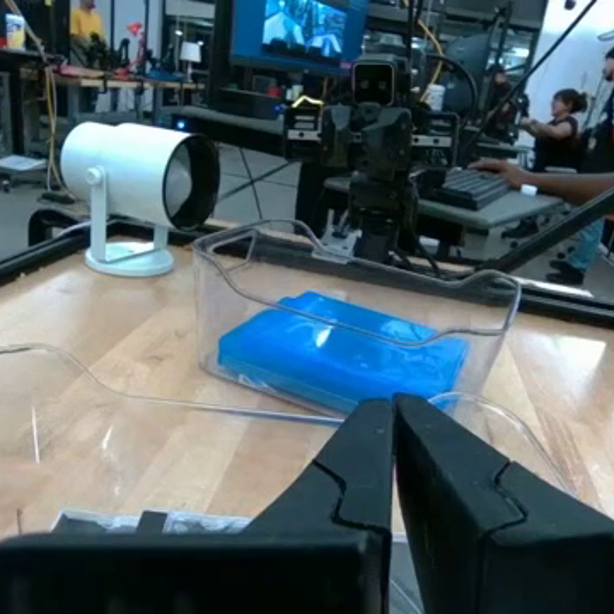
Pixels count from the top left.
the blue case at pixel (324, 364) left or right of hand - Left
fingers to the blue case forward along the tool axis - 12.2 inches
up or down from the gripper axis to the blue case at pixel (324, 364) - Down
